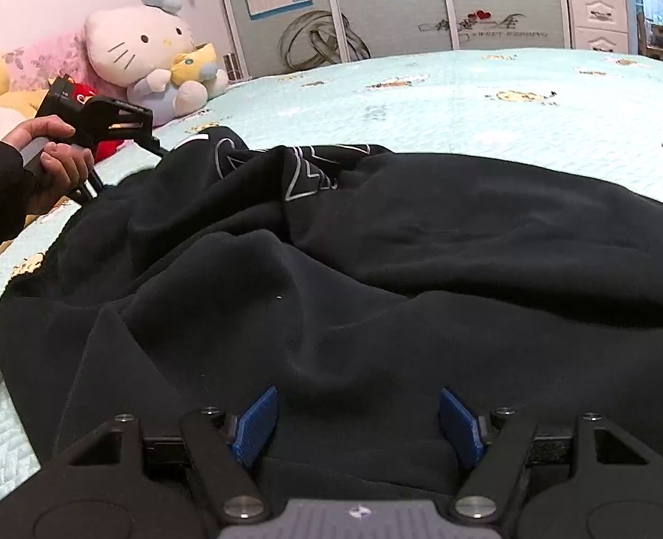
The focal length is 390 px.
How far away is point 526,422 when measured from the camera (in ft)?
0.262

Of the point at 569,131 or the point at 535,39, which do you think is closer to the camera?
the point at 569,131

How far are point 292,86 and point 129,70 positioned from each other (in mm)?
569

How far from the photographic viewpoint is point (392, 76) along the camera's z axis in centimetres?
98.7

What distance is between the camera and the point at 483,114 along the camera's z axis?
58.9 cm

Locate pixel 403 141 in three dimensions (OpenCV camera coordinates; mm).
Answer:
(102, -188, 547)

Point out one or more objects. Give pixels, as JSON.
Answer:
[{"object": "black fleece garment", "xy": [414, 250]}]

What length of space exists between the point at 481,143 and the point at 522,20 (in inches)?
77.11

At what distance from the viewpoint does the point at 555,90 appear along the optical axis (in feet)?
2.212

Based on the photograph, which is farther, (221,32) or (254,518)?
(221,32)

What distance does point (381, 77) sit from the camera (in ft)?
3.334

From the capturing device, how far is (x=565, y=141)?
451mm

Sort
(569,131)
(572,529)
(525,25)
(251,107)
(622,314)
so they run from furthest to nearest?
1. (525,25)
2. (251,107)
3. (569,131)
4. (622,314)
5. (572,529)

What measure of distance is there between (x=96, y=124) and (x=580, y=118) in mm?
694

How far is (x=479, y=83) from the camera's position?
78.5 centimetres

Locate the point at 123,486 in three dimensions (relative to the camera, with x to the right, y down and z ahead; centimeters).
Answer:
(-3.9, 3.8, 5.6)

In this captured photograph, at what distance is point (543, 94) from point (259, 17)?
7.069 feet

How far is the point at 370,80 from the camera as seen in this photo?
100.2cm
